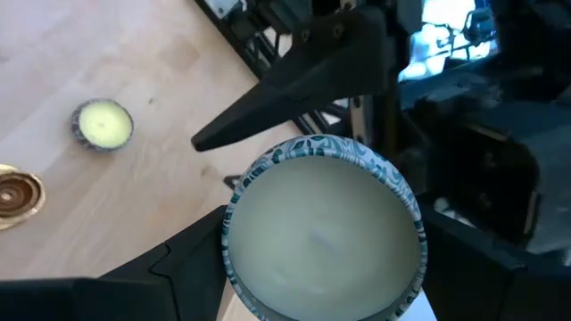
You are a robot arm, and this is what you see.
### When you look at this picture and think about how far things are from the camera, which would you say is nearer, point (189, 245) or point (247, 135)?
Of point (189, 245) and point (247, 135), the camera is closer to point (189, 245).

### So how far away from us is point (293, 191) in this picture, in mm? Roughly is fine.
The camera's distance to point (293, 191) comes out to 84 millimeters.

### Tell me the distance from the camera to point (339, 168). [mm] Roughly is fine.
Looking through the camera, point (339, 168) is about 81 millimeters away.

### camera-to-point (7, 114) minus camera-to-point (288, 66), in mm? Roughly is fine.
The depth gap between point (288, 66) and the farther point (7, 114) is 168 millimeters.

